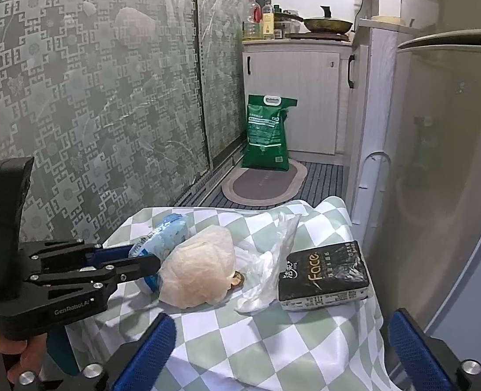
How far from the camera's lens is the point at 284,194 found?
1.258m

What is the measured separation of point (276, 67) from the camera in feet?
4.474

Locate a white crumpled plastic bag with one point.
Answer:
[269,264]

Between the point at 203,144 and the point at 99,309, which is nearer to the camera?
the point at 99,309

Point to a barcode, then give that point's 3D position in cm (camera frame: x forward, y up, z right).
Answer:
(168, 232), at (23.6, -3.2, -6.5)

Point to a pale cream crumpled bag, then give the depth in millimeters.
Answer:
(197, 269), 217 millimeters

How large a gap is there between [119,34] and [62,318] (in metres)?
0.753

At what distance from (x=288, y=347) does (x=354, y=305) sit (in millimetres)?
67

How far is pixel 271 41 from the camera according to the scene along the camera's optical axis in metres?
1.300

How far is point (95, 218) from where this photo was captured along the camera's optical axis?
2.125 ft

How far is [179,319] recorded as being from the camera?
204mm

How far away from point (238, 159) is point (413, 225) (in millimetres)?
1316

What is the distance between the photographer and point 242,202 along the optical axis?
1.222 metres

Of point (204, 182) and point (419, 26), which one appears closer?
point (419, 26)

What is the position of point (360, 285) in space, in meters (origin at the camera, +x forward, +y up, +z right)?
(0.181, -0.067, 0.091)

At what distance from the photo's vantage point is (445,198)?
0.638ft

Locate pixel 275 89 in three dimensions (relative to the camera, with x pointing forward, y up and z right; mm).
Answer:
(1429, 603, 174)

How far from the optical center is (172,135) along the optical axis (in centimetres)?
95.5

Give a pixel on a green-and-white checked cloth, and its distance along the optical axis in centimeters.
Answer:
(264, 356), 16.4 centimeters

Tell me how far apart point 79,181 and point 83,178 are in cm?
1.6

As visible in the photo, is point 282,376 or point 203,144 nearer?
point 282,376
